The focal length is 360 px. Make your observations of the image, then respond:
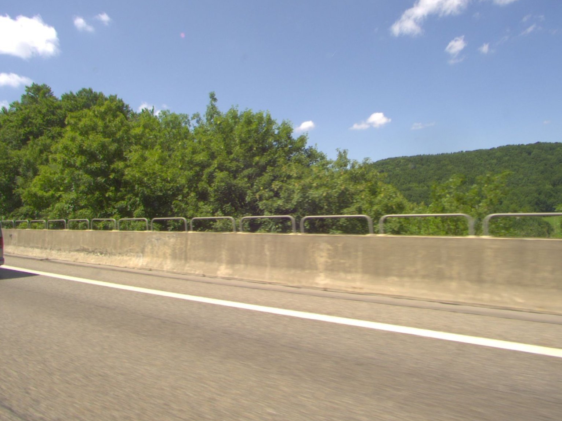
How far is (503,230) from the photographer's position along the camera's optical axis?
1722 cm

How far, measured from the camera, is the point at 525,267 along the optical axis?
6.03 meters

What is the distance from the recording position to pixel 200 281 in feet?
29.3

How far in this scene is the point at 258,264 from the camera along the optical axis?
8.91 m

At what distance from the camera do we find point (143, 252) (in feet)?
37.8

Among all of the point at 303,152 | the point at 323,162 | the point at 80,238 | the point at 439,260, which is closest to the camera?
the point at 439,260

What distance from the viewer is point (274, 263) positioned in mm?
8674

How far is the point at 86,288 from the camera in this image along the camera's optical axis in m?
8.08

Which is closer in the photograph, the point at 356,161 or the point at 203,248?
the point at 203,248

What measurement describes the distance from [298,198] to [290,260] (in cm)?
509

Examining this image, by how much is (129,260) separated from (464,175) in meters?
15.5

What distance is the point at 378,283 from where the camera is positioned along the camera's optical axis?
23.7 feet

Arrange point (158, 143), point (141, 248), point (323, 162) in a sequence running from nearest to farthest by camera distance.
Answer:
1. point (141, 248)
2. point (323, 162)
3. point (158, 143)

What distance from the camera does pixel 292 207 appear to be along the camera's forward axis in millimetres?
15252

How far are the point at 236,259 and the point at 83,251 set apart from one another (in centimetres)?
775

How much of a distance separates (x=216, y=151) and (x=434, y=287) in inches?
526

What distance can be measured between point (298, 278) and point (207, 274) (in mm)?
2843

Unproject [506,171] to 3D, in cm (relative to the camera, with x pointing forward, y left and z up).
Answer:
(1866, -1154, 194)

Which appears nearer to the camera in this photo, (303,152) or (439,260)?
(439,260)

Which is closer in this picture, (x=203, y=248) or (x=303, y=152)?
(x=203, y=248)

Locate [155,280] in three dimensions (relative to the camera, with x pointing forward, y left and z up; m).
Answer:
(9.11, 3.21, -1.73)

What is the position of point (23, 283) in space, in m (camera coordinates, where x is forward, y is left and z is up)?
(8.69, 6.31, -1.71)

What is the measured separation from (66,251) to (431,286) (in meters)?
13.8
